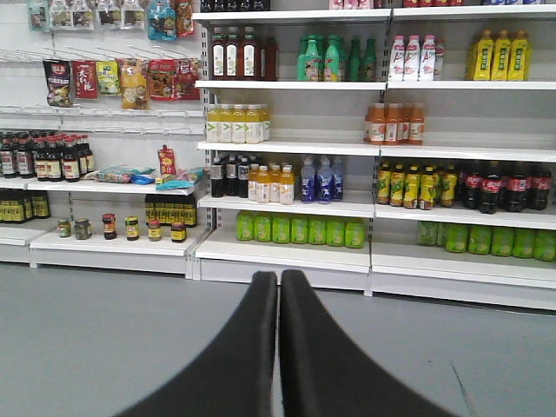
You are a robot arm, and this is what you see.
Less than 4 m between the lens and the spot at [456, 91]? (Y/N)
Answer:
Y
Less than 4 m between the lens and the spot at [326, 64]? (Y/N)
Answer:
Y
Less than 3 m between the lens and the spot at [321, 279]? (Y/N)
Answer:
Y
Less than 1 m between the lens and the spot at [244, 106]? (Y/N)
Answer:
N
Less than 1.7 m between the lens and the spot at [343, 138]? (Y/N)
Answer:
N
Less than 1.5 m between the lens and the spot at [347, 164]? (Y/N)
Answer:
N
